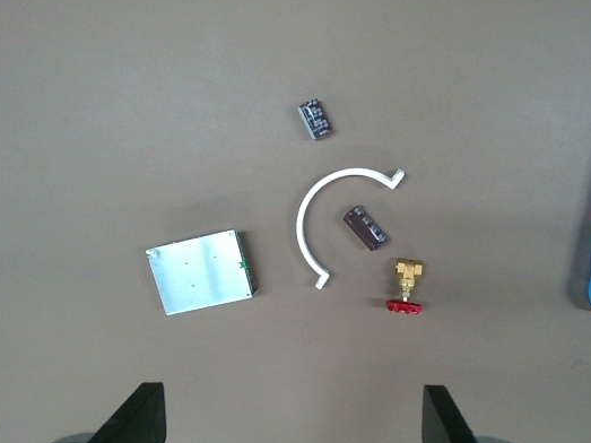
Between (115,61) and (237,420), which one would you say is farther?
(237,420)

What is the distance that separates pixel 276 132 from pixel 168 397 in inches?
17.44

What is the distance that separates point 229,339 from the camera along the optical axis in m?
0.664

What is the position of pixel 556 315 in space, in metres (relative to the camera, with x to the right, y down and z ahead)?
(0.379, 0.137, 0.605)

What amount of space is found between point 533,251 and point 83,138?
658 millimetres

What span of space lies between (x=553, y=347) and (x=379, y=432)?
0.292 metres

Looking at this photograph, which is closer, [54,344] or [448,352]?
[448,352]

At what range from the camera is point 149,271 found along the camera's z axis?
66.2cm

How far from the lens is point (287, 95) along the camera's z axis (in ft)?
1.979

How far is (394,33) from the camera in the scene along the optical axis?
57.6 centimetres

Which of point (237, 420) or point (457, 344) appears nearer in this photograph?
point (457, 344)

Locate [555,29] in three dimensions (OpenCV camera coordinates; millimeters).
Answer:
(335, -247, 554)

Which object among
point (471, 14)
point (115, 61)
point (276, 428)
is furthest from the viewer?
point (276, 428)

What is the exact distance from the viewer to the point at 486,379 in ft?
2.067

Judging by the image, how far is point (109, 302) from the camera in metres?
0.676

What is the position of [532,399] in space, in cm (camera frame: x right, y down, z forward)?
(35.9, 27.0, 62.7)

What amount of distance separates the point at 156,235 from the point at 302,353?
278mm

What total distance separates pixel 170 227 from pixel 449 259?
405 millimetres

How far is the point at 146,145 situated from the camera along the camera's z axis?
0.634m

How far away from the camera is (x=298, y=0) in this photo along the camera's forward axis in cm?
58.4

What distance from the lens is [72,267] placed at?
2.211 ft

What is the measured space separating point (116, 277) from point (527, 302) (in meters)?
0.606

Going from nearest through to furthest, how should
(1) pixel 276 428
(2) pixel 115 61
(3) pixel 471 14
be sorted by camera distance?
(3) pixel 471 14
(2) pixel 115 61
(1) pixel 276 428
